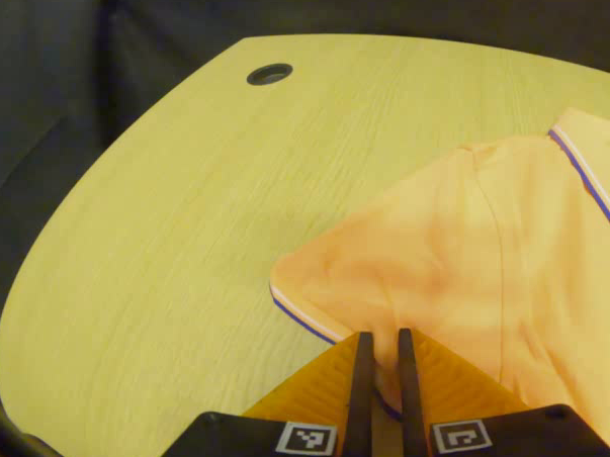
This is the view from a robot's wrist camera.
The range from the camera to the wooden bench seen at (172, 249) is 22.5 cm.
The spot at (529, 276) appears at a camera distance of 14.6 cm.
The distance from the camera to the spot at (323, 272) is 17.9 cm.
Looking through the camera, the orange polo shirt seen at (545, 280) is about 14.2 cm away.
